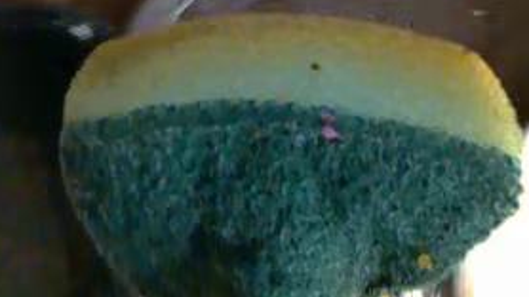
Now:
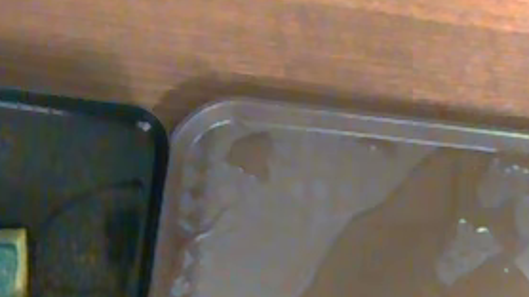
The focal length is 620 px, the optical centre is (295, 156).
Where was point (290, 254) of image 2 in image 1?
hidden
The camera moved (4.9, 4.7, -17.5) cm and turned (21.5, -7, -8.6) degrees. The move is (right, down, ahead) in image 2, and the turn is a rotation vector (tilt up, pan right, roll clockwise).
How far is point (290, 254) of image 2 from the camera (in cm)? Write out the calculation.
In image 1: hidden, so can't triangulate
Estimated depth ≈ 41.8 cm
